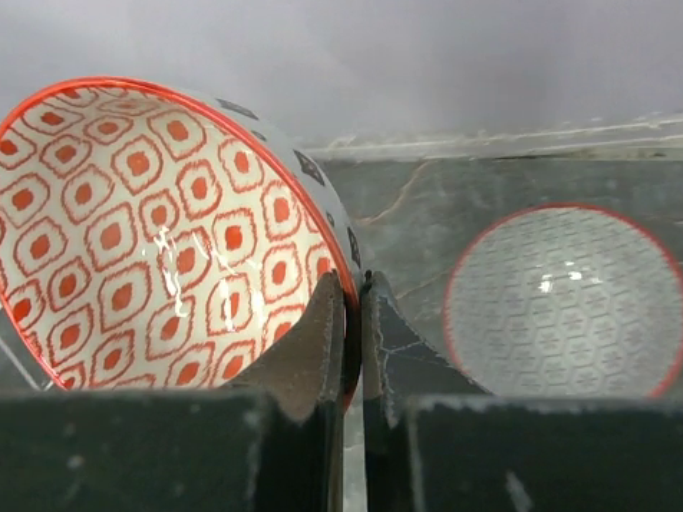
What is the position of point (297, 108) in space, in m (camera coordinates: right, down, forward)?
(-0.029, -0.099, 0.372)

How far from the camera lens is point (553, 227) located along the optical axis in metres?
0.305

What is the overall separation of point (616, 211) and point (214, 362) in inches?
11.22

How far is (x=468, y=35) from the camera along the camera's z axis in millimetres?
283

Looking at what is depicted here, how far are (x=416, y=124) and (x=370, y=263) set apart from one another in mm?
101

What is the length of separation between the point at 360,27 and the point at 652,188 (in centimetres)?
21.2

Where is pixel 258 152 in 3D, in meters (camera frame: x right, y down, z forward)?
(-0.017, -0.022, 0.118)

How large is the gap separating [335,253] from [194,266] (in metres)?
0.069

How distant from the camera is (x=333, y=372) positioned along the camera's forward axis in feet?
0.282

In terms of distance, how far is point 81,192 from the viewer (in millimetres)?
166

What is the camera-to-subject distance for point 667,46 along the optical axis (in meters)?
0.278

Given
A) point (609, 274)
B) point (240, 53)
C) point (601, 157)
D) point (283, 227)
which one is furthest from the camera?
point (601, 157)

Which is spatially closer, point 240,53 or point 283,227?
point 283,227

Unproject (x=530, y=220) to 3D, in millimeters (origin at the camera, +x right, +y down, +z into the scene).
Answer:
(105, -20, 306)

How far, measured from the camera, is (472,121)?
36.4cm

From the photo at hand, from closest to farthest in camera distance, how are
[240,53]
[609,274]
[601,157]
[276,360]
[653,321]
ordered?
[276,360] < [653,321] < [609,274] < [240,53] < [601,157]

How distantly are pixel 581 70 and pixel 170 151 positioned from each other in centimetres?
24.4

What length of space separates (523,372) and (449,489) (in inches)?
10.96

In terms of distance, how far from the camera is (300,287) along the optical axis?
0.160 metres

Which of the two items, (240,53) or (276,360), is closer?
(276,360)

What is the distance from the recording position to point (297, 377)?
8.2cm

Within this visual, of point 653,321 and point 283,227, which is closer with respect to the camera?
point 283,227

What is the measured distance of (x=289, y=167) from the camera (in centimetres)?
12.1
